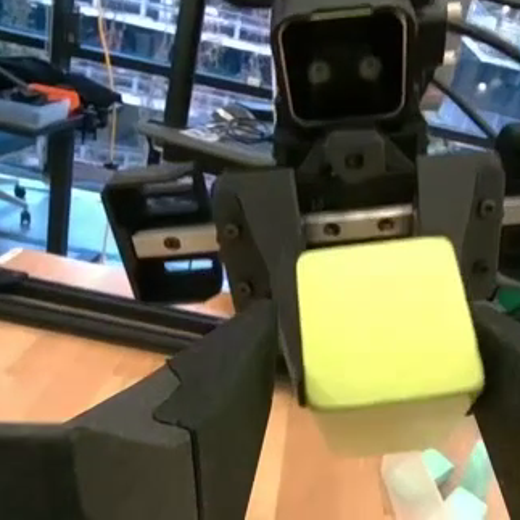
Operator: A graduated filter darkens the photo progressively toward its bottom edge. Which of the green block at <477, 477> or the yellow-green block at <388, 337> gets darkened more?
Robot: the green block
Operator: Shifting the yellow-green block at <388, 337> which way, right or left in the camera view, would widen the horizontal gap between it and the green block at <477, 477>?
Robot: left
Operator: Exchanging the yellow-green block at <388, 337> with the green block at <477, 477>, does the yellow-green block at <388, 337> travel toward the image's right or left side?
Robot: right
